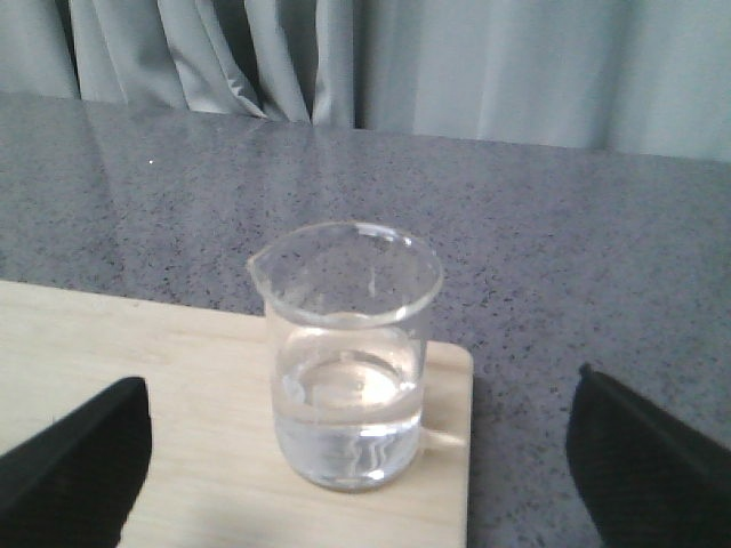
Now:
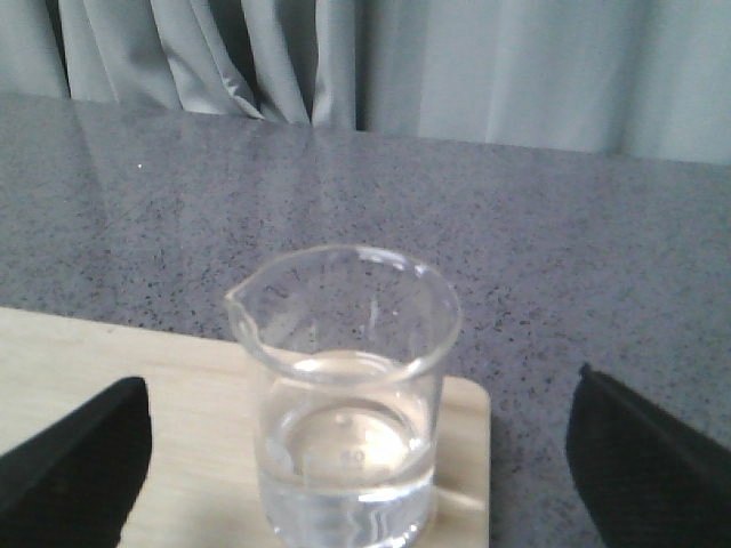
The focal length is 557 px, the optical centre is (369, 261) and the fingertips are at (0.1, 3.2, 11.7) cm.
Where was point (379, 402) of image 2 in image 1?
[375, 355]
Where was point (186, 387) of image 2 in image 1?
[207, 351]
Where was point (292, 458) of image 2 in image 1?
[305, 391]
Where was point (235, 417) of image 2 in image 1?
[252, 374]
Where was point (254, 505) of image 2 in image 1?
[270, 444]
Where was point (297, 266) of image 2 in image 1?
[306, 238]
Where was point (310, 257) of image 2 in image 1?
[316, 231]
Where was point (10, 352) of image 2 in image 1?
[49, 323]
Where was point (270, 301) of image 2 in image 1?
[283, 268]
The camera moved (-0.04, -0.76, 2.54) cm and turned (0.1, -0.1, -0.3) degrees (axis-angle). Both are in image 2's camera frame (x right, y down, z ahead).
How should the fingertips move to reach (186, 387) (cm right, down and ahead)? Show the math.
Match in image 1: (207, 351)
Lens distortion: small
With the camera's turn undone = (207, 351) rotated by (-0.1, 0.1, 0.3) degrees = (208, 351)
Shift in y = 351 - 387 = -36 px
Pixels from centre = 351 - 261 = 90 px
Depth = (focal length * move down - pixels from centre * move ahead) / shift = (557 * (-0.76) - 90 * 2.54) / (-36) = (-423.32 - 228.6) / (-36) = -651.92 / (-36) = 18.1 cm
Right of the camera = (x - centre x) * depth / focal length = (186 - 369) * 18.1 / 557 = -5.9 cm
Down from the camera = (y - centre y) * depth / focal length = (387 - 261) * 18.1 / 557 = 4.1 cm
Offset = (right, down, depth) - fingertips = (-5.9, 4.1, 18.1) - (0.1, 3.2, 11.7) = (-6.0, 0.9, 6.4) cm
If I closed now, would that point be between the fingertips? no
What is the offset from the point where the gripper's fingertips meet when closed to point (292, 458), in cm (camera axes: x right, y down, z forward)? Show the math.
Match in image 1: (305, 391)
Lens distortion: small
With the camera's turn undone = (305, 391) rotated by (-0.1, 0.1, 0.3) degrees = (305, 392)
Shift in y = 392 - 458 = -66 px
Pixels from centre = 392 - 261 = 131 px
Depth = (focal length * move down - pixels from centre * move ahead) / shift = (557 * (-0.76) - 131 * 2.54) / (-66) = (-423.32 - 332.74) / (-66) = -756.06 / (-66) = 11.5 cm
Right of the camera = (x - centre x) * depth / focal length = (292 - 369) * 11.5 / 557 = -1.6 cm
Down from the camera = (y - centre y) * depth / focal length = (458 - 261) * 11.5 / 557 = 4.1 cm
Offset = (right, down, depth) - fingertips = (-1.6, 4.1, 11.5) - (0.1, 3.2, 11.7) = (-1.7, 0.9, -0.2) cm
If I closed now, would that point be between the fingertips? yes
